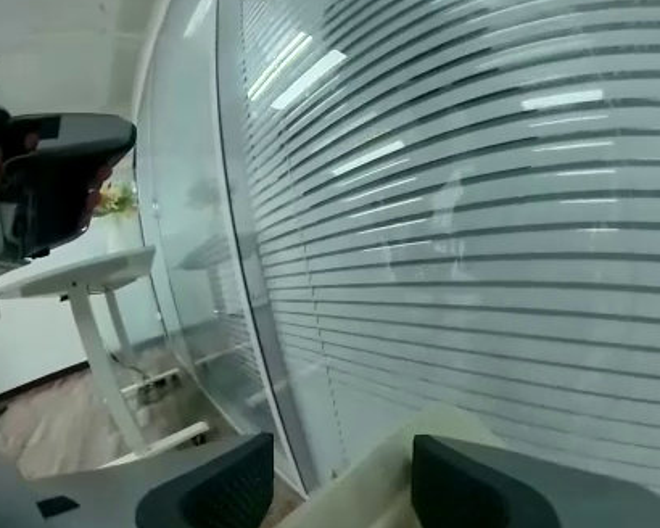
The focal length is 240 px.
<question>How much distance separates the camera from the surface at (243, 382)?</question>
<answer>around 58.8 cm</answer>
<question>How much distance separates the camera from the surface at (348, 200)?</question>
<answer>around 28.7 cm</answer>
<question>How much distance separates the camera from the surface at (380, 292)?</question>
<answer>around 27.1 cm</answer>
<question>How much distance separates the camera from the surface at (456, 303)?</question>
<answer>around 20.7 cm</answer>
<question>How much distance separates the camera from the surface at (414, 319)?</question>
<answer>around 24.2 cm</answer>
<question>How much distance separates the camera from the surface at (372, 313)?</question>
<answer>around 28.3 cm</answer>
